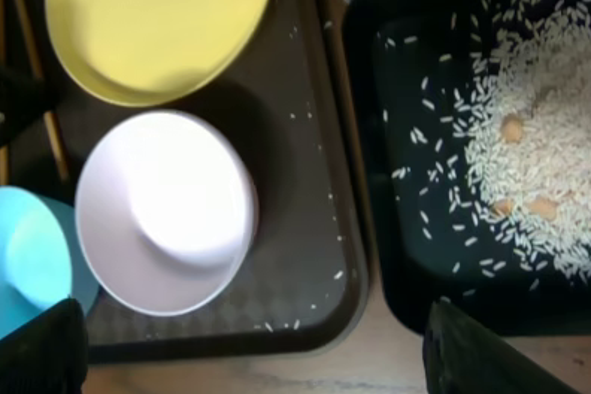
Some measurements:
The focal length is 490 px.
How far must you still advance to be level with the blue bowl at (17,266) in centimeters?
The forward distance from the fingertips along the tool axis to the blue bowl at (17,266) is 23.9 centimetres.

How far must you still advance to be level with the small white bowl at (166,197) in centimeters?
The forward distance from the fingertips along the tool axis to the small white bowl at (166,197) is 22.0 centimetres.

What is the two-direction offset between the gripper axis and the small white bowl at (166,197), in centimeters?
The sideways and vertical offset from the gripper's axis to the small white bowl at (166,197) is 5.8 centimetres left and 8.6 centimetres down.

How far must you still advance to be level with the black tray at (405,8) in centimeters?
The forward distance from the fingertips along the tool axis to the black tray at (405,8) is 21.7 centimetres.

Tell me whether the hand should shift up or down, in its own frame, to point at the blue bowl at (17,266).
For pointing at the blue bowl at (17,266), the required vertical shift in the gripper's frame is down.

